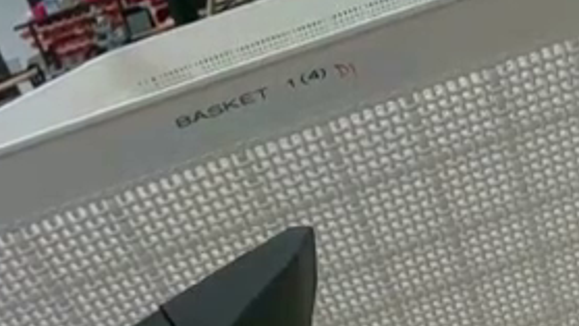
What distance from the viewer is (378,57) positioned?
153mm

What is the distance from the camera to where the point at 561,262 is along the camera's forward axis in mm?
179

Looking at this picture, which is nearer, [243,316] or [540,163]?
[243,316]

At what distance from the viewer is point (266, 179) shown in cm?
16.5

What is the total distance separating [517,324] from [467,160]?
0.056 metres

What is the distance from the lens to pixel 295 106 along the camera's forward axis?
15.7 centimetres

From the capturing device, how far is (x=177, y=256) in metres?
0.173

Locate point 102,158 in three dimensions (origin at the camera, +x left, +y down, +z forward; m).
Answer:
(0.041, -0.001, 0.162)

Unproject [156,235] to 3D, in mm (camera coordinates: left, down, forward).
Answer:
(31, 17, 171)

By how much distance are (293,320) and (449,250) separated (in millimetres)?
93

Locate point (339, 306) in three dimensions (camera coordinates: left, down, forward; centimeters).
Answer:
(-1.4, 3.8, 18.1)

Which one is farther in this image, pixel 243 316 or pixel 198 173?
pixel 198 173

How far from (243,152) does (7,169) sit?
52 millimetres

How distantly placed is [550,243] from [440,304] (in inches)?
1.36

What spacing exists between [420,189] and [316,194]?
0.086 feet

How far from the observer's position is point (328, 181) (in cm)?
16.5

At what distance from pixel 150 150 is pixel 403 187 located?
61 mm

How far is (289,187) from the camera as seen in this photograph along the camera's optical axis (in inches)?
6.54

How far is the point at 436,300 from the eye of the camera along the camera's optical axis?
0.183 meters

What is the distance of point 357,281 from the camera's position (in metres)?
0.179
